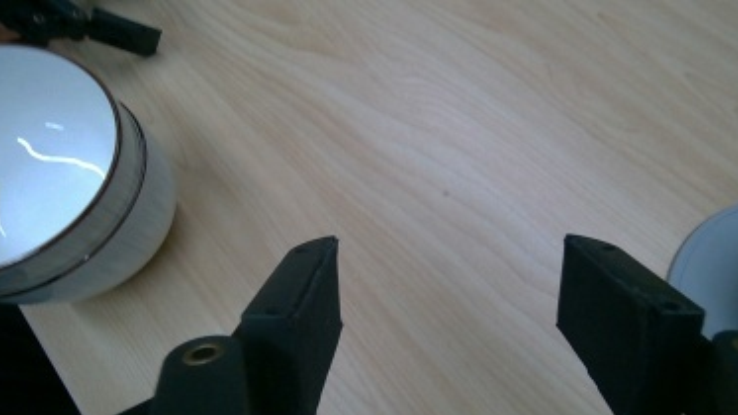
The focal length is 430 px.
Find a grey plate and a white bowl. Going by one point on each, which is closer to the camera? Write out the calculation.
Grey plate: pixel (723, 249), depth ≈ 24.7 cm
White bowl: pixel (84, 182), depth ≈ 19.1 cm
Depths: 19.1 < 24.7
Closer: white bowl
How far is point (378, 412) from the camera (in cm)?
22.9
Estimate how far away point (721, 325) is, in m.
0.23
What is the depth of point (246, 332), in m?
0.07
